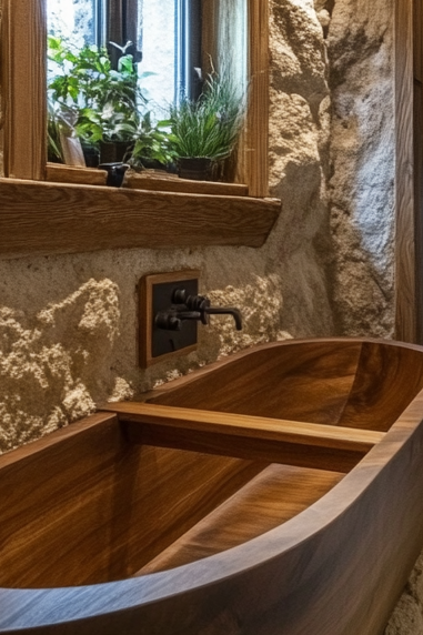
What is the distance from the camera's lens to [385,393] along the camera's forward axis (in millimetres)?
1634

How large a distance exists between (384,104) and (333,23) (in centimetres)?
36

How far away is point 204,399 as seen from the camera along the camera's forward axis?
1.46 meters

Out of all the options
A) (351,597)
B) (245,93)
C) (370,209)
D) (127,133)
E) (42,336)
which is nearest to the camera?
(351,597)

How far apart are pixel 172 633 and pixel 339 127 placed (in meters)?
1.86

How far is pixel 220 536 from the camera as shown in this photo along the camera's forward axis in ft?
4.15

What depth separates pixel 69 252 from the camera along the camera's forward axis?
1.18 metres

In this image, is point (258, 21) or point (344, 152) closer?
point (258, 21)

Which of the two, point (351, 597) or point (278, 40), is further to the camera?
point (278, 40)

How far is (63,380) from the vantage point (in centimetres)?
119

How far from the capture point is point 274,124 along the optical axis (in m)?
1.80

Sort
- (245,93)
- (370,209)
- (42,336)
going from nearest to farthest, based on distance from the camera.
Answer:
(42,336) → (245,93) → (370,209)

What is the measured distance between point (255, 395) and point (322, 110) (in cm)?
104

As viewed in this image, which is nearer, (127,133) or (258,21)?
(127,133)

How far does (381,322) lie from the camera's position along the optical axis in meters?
2.08

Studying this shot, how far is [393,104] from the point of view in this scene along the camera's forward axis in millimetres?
1939

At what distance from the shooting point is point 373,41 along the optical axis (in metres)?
1.97

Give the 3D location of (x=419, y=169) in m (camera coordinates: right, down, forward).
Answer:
(0.72, -0.51, 1.96)

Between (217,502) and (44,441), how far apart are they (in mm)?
540

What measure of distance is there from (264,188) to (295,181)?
20 cm

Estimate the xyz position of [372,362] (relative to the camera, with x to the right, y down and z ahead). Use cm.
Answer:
(46, 12, 167)

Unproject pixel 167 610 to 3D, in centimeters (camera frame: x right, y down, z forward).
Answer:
(-3, 23, 54)

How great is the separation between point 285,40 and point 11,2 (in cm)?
105
